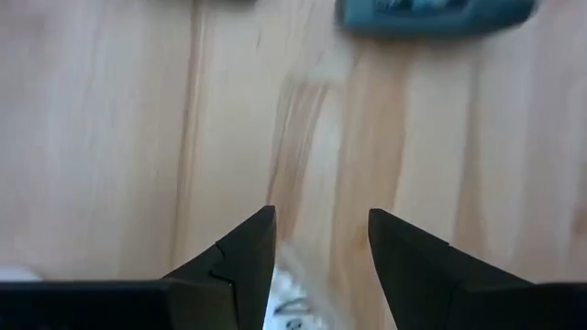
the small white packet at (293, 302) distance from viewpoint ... 0.18 m
